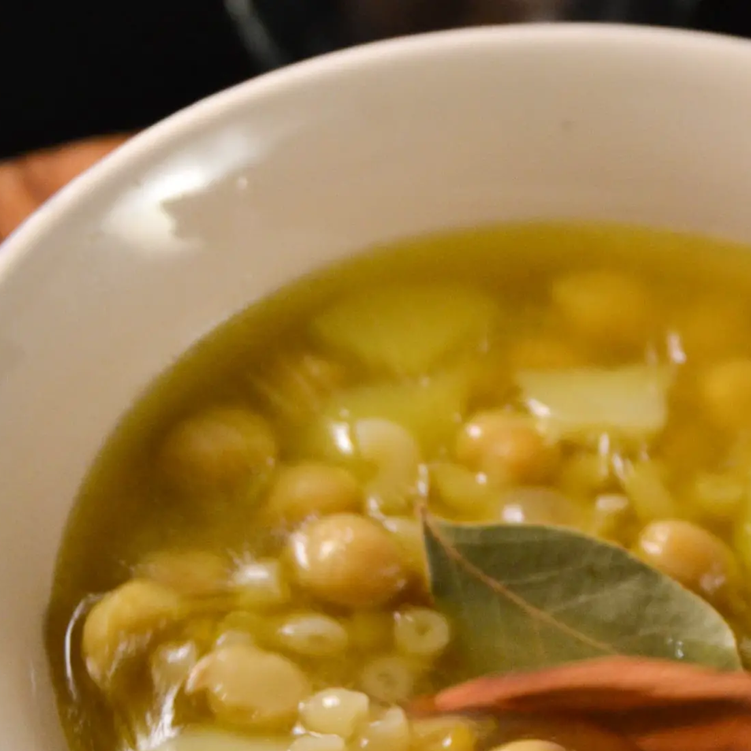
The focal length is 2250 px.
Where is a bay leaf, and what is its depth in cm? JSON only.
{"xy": [564, 600], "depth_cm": 26.1}
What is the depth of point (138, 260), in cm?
26.8
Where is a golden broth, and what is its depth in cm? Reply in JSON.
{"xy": [609, 485], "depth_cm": 28.8}
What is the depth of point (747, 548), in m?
0.281
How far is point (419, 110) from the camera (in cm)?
28.9
